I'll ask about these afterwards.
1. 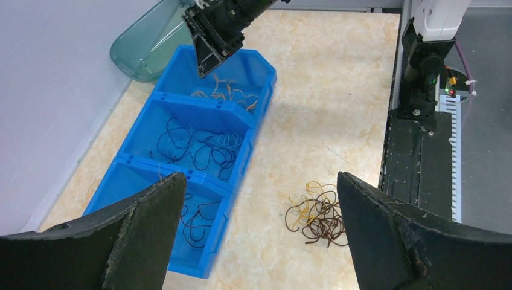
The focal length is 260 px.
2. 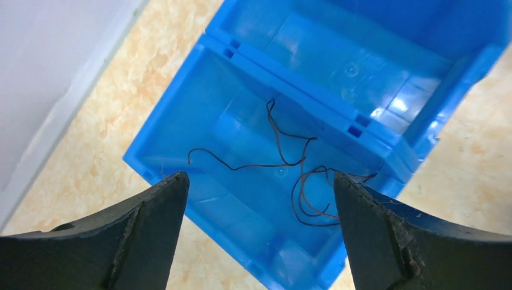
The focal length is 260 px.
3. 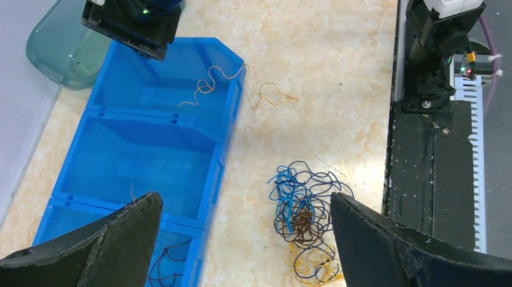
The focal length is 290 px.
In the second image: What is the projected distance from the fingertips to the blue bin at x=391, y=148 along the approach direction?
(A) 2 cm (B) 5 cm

(B)

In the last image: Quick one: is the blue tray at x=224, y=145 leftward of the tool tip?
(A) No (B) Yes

(B)

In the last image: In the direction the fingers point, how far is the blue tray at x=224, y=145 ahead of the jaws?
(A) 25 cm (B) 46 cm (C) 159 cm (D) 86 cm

(A)

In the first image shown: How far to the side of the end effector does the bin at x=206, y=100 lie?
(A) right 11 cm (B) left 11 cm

(B)

